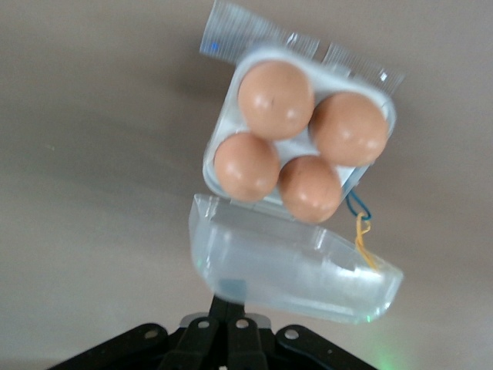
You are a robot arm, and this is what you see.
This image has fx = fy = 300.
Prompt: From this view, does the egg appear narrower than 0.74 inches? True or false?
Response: false

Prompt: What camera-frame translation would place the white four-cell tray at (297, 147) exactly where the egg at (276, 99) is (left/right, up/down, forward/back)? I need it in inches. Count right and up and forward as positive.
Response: [-0.7, +0.8, -1.4]

